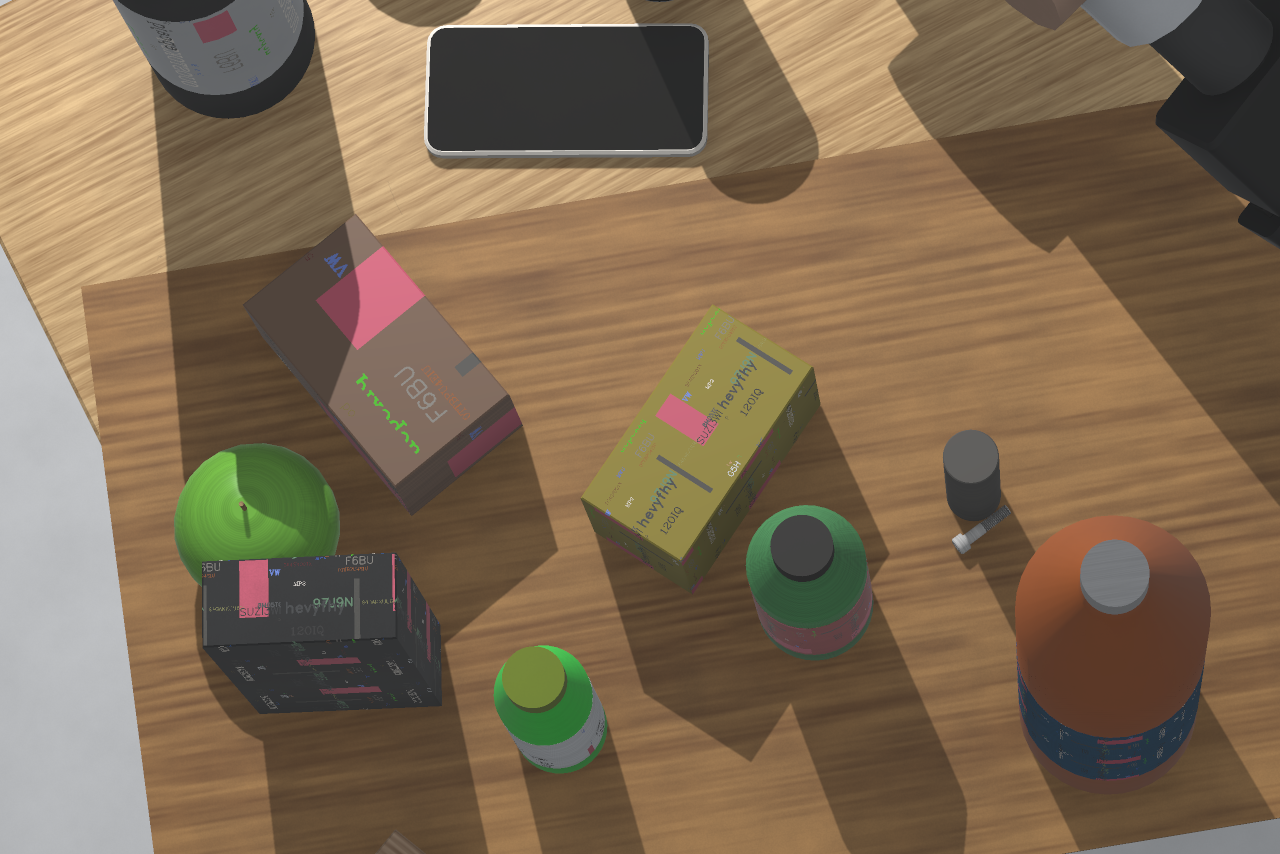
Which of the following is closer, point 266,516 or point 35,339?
point 266,516

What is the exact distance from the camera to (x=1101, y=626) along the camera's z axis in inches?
82.95

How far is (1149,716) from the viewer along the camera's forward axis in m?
2.187

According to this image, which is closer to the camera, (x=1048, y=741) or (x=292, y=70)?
(x=1048, y=741)

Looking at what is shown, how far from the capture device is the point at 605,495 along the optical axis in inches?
92.59

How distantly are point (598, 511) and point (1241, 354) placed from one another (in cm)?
34.0

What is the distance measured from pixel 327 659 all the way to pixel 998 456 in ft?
1.120

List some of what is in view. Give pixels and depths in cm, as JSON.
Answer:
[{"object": "bottle", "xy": [550, 709], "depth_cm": 229.0}, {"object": "box", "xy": [322, 633], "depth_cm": 225.0}]

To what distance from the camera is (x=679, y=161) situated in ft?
8.111

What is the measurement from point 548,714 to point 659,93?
0.363 meters

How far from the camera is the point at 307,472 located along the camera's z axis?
2385 mm

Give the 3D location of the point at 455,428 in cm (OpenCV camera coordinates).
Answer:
(-9.2, 0.1, 237.9)

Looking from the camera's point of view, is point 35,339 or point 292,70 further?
point 35,339

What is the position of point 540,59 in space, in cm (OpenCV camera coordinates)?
(-5.2, -19.1, 248.3)

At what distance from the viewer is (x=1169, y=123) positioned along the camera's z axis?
2177mm

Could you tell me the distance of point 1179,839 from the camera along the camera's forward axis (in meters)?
3.163

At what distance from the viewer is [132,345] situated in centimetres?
247.1

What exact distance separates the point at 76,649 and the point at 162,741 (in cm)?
85.1
